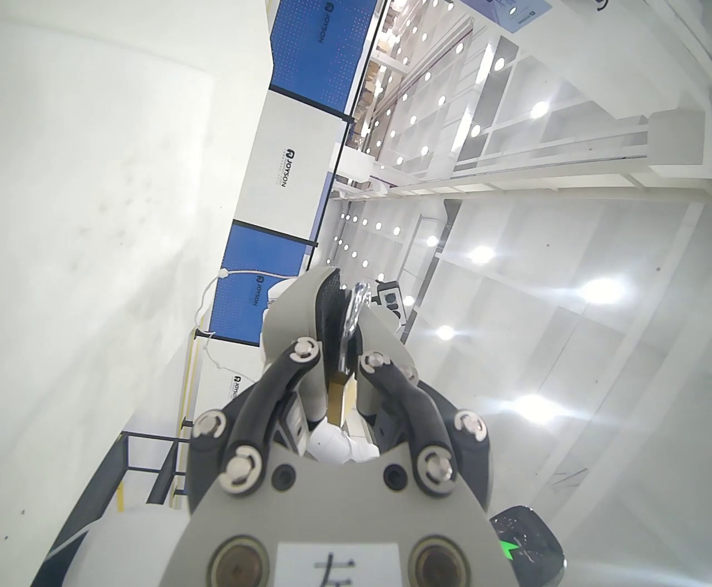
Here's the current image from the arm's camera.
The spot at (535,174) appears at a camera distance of 4.06 meters.
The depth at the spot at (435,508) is 0.05 meters.
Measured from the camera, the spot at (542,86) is 3.94 meters away.
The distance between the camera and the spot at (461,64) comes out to 5.23 meters.
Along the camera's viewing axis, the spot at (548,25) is 2.29 meters out.
